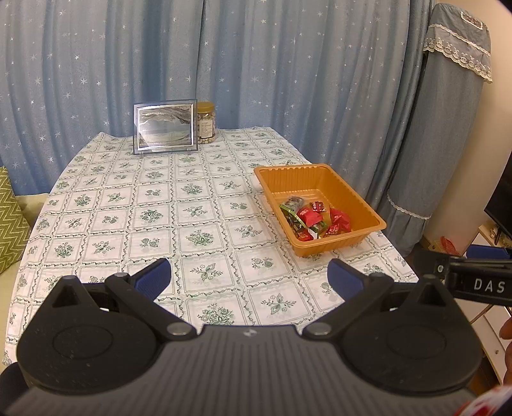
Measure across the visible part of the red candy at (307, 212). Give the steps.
True size ≈ 4.6 cm
Opposite edges: (302, 207), (316, 223)
Size in the image = √((316 − 302)² + (223 − 207)²) = 21 px
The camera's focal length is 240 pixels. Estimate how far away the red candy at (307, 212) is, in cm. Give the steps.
Depth = focal length × true size ÷ size in the image = 240 × 4.6 ÷ 21 = 52.6 cm
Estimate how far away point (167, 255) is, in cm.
41.5
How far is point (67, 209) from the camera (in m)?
0.479
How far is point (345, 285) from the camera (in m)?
0.108
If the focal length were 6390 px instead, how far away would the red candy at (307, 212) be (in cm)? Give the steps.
Depth = focal length × true size ÷ size in the image = 6390 × 4.6 ÷ 21 = 1399.7 cm
